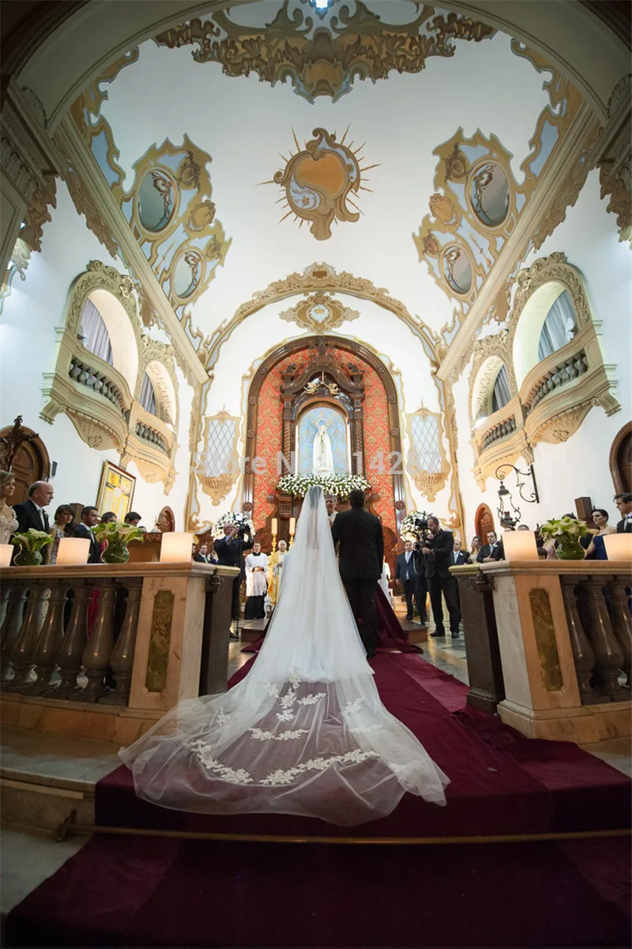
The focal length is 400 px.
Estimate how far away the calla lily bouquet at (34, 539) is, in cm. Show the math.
Endpoints: (12, 537), (51, 541)
Real span ≈ 28.5 cm
Span in the image = sqrt((51 - 12)^2 + (541 - 537)^2) = 39 px
Depth = focal length * real span / span in the image = 400 * 28.5 / 39 = 292.3 cm
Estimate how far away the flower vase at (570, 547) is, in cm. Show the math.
Endpoints: (555, 548), (584, 548)
Real span ≈ 19.5 cm
Span in the image = 584 - 555 = 29 px
Depth = focal length * real span / span in the image = 400 * 19.5 / 29 = 269.0 cm
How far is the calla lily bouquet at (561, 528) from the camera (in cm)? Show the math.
Endpoints: (540, 528), (586, 524)
Real span ≈ 30.5 cm
Span in the image = sqrt((586 - 540)^2 + (528 - 524)^2) = 46 px
Depth = focal length * real span / span in the image = 400 * 30.5 / 46 = 265.2 cm
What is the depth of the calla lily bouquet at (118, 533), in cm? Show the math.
Endpoints: (94, 532), (143, 536)
Real span ≈ 33.0 cm
Span in the image = sqrt((143 - 94)^2 + (536 - 532)^2) = 49 px
Depth = focal length * real span / span in the image = 400 * 33.0 / 49 = 269.4 cm
